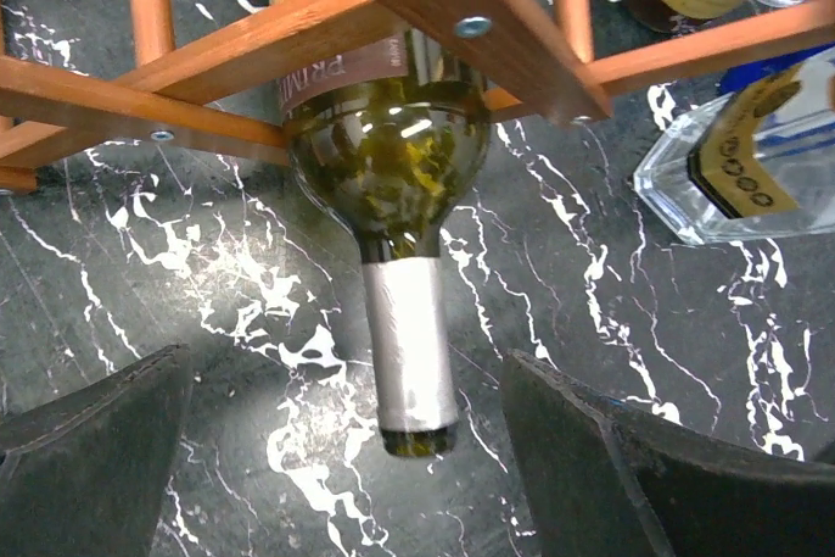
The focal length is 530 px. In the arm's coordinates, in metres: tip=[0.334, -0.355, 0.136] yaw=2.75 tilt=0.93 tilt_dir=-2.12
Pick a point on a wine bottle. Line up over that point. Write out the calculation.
Wine bottle: pixel (385, 110)
Going straight down, the gripper lands at: (298, 341)
Gap right in the picture ≈ 0.013 m
Gap up in the picture ≈ 0.075 m
Picture right, in the arm's axes = (cos(yaw), sin(yaw)) = (cos(2.75), sin(2.75)) = (-0.924, 0.382)
Picture up, in the arm's axes = (-sin(yaw), cos(yaw)) = (-0.382, -0.924)
Move = gap right × picture right + gap up × picture up = 0.013 × (-0.924, 0.382) + 0.075 × (-0.382, -0.924) = (-0.041, -0.064) m
New position = tip + move = (0.334, -0.355) + (-0.041, -0.064) = (0.293, -0.419) m
Distance to move = √((-0.041)² + (-0.064)²) = 0.076 m
Lined up before moving (within 0.02 m)? 0.076 ≥ 0.02, so no
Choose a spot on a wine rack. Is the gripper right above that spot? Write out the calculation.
Wine rack: pixel (531, 51)
Going straight down, the gripper lands at: (298, 341)
Gap right in the picture ≈ 0.043 m
Gap up in the picture ≈ 0.079 m
Picture right, in the arm's axes = (cos(yaw), sin(yaw)) = (cos(2.75), sin(2.75)) = (-0.924, 0.382)
Picture up, in the arm's axes = (-sin(yaw), cos(yaw)) = (-0.382, -0.924)
Move = gap right × picture right + gap up × picture up = 0.043 × (-0.924, 0.382) + 0.079 × (-0.382, -0.924) = (-0.070, -0.057) m
New position = tip + move = (0.334, -0.355) + (-0.070, -0.057) = (0.264, -0.412) m
Distance to move = √((-0.070)² + (-0.057)²) = 0.090 m
Lined up (within 0.02 m)? 0.090 ≥ 0.02, so no
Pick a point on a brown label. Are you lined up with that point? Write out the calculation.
Brown label: pixel (374, 61)
Going straight down, the gripper lands at: (298, 341)
Gap right in the picture ≈ 0.009 m
Gap up in the picture ≈ 0.087 m
Picture right, in the arm's axes = (cos(yaw), sin(yaw)) = (cos(2.75), sin(2.75)) = (-0.924, 0.382)
Picture up, in the arm's axes = (-sin(yaw), cos(yaw)) = (-0.382, -0.924)
Move = gap right × picture right + gap up × picture up = 0.009 × (-0.924, 0.382) + 0.087 × (-0.382, -0.924) = (-0.042, -0.077) m
New position = tip + move = (0.334, -0.355) + (-0.042, -0.077) = (0.292, -0.432) m
Distance to move = √((-0.042)² + (-0.077)²) = 0.088 m
Lined up (within 0.02 m)? 0.088 ≥ 0.02, so no
